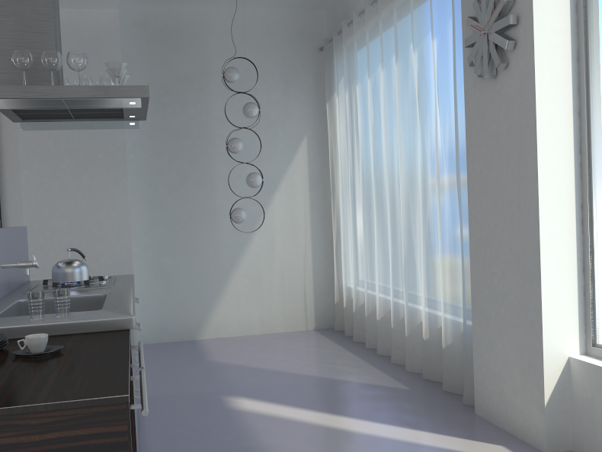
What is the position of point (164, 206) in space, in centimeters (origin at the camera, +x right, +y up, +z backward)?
(-143, 21, -706)

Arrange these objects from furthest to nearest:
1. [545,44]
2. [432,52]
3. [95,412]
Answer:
[432,52]
[545,44]
[95,412]

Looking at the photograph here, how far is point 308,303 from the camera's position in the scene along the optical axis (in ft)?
24.4

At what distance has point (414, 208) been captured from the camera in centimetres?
522

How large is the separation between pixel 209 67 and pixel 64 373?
551cm

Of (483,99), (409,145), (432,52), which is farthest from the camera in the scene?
(409,145)

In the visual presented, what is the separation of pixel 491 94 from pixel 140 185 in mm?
4151

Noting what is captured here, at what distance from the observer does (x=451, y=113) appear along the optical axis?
4591 mm

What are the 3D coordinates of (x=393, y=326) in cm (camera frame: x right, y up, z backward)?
(77, -84, -563)

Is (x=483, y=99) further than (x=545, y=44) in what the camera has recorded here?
Yes

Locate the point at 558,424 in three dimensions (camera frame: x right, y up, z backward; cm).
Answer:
(135, -104, -354)

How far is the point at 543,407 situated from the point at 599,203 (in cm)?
109

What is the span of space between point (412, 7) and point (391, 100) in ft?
2.72

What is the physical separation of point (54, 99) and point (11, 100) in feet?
0.76

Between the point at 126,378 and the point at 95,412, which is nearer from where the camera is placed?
the point at 95,412

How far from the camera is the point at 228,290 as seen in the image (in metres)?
7.23

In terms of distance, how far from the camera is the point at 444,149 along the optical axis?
4628mm

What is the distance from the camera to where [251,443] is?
3.85m

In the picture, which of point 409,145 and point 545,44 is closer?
point 545,44

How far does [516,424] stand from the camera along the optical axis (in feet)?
12.4

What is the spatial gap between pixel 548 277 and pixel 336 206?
377 cm

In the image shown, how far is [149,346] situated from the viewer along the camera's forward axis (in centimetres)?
689

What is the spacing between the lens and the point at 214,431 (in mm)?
4088
